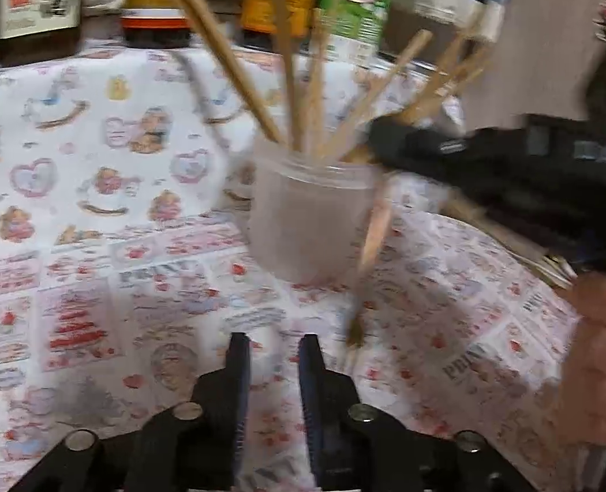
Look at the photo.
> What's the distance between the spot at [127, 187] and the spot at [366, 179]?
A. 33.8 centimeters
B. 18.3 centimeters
B
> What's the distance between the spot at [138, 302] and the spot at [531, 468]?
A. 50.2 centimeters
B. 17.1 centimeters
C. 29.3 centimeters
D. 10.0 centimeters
C
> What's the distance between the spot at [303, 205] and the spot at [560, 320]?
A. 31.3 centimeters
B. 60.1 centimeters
A
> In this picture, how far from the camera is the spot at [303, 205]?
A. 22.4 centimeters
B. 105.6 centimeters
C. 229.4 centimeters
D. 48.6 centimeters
A
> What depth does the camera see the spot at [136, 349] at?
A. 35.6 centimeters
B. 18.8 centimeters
B
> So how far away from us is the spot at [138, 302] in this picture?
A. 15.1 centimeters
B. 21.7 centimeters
B
